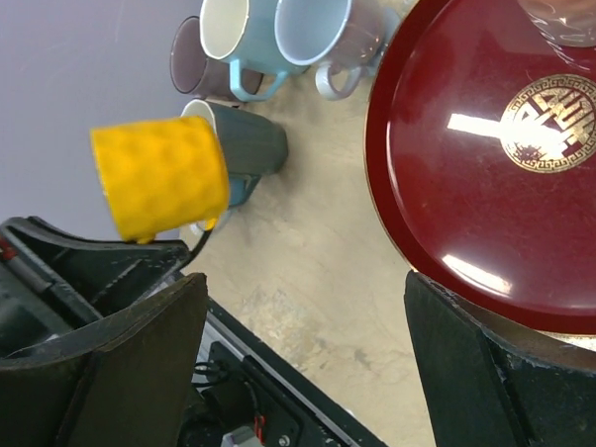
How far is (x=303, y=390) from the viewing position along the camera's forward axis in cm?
47.5

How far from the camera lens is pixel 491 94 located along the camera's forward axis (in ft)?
1.019

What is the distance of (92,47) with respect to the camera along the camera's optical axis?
1.754 ft

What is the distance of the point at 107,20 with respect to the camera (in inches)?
21.05

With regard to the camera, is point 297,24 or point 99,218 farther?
point 99,218

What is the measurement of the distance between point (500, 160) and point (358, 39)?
0.152 m

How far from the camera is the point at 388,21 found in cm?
35.8

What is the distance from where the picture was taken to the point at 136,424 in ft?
0.288

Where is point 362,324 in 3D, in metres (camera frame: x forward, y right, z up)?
(0.409, 0.069, -0.108)

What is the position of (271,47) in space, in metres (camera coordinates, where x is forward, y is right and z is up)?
(0.388, -0.026, 0.173)

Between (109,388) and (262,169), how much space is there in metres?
0.396

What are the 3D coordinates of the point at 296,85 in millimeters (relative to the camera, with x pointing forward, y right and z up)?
(469, -2, 165)

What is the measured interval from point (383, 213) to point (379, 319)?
11.3 cm

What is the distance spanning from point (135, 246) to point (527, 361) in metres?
0.283

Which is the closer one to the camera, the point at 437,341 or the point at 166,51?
the point at 437,341

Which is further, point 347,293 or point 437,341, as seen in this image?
point 347,293

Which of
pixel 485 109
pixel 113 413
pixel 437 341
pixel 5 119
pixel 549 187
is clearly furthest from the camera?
pixel 5 119

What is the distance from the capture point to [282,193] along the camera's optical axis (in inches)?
19.34

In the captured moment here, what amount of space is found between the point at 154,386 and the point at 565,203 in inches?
11.62

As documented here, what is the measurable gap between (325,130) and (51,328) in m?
0.318

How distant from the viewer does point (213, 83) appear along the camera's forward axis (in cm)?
47.0

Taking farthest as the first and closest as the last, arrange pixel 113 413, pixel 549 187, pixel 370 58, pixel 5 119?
pixel 5 119, pixel 370 58, pixel 549 187, pixel 113 413

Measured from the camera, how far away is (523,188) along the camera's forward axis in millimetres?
295
